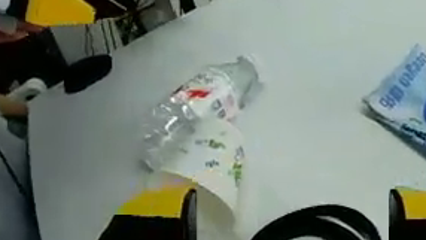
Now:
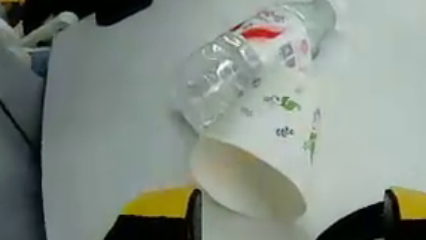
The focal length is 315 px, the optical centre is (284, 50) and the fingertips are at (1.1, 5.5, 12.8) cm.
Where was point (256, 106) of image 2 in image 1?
[191, 147]
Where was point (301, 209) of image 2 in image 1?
[232, 220]
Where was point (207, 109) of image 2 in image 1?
[162, 154]
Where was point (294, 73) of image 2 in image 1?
[222, 122]
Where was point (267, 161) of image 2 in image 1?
[199, 183]
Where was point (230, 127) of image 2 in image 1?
[174, 163]
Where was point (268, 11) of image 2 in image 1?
[201, 74]
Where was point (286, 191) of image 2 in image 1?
[219, 207]
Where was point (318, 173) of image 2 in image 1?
[244, 193]
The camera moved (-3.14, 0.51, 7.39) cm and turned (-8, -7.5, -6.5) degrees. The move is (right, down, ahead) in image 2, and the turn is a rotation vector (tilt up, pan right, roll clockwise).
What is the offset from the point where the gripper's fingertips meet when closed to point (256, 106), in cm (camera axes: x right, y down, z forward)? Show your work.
Same point in image 1: (191, 147)
Lens distortion: too large to triangulate
Estimated depth ≈ 16.5 cm
Right of the camera = (x − centre x) × depth / focal length = (256 − 284) × 16.5 / 315 = -1.5 cm
Down from the camera = (y − centre y) × depth / focal length = (106 − 50) × 16.5 / 315 = 2.9 cm
From the fingertips = (right, down, depth) − fingertips = (-1.5, 2.9, 16.5) − (1.1, 5.5, 12.8) = (-2.6, -2.6, 3.7) cm
Is that point where the fingertips would close? no
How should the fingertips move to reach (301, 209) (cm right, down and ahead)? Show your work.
Same point in image 1: (232, 220)
Lens distortion: too large to triangulate
Estimated depth ≈ 15.5 cm
Right of the camera ≈ 0.9 cm
Down from the camera ≈ 8.6 cm
From the fingertips = (right, down, depth) − fingertips = (0.9, 8.6, 15.5) − (1.1, 5.5, 12.8) = (-0.2, 3.1, 2.7) cm
Is that point where the fingertips would close? no
